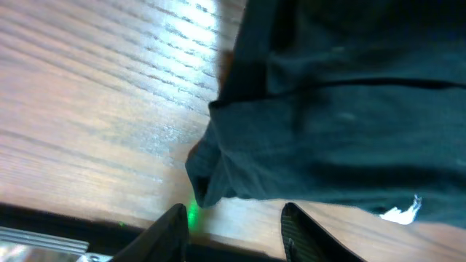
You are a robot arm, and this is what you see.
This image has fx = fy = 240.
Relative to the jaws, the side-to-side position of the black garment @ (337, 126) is 5 cm to the right.
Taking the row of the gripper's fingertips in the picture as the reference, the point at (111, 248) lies below it.
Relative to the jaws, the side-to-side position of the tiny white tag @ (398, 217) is 10 cm to the right.
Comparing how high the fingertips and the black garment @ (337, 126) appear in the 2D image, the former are lower.
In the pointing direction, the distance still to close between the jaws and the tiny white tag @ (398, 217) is 3 cm.
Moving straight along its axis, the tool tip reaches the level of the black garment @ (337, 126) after 3 cm.
